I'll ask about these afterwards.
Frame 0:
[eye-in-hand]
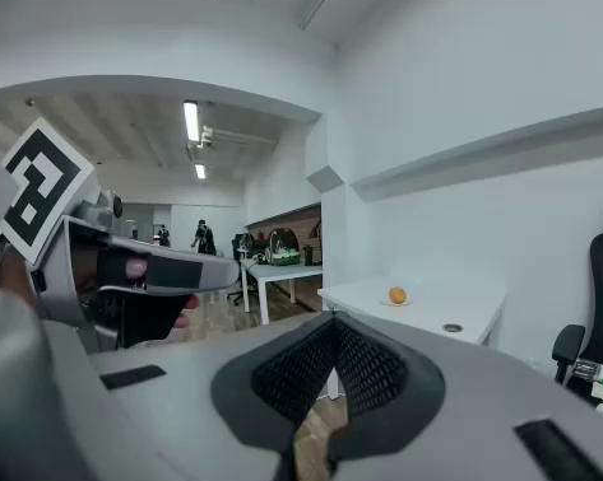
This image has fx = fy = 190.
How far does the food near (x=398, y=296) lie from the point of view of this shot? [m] ~0.75 m.
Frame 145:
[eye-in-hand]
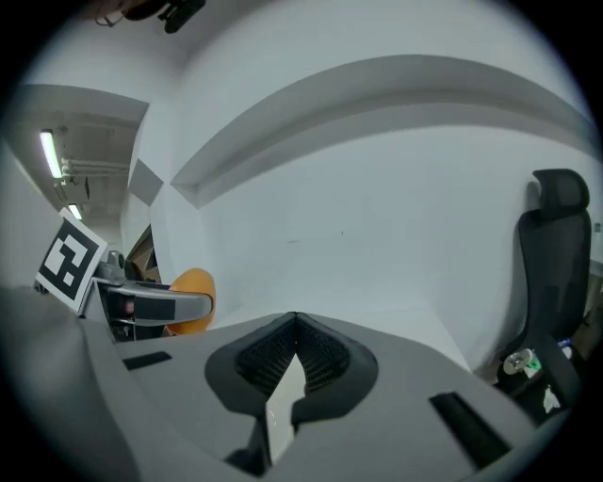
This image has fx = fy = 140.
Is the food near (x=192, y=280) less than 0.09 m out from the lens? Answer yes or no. No.
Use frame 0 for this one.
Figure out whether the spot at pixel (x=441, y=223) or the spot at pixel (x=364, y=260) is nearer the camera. The spot at pixel (x=441, y=223).
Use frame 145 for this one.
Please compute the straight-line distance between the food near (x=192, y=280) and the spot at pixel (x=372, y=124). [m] ~0.58 m.
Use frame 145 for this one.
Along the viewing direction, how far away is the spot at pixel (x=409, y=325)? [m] ~0.31 m.
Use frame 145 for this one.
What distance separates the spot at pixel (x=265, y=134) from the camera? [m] ~0.47 m.
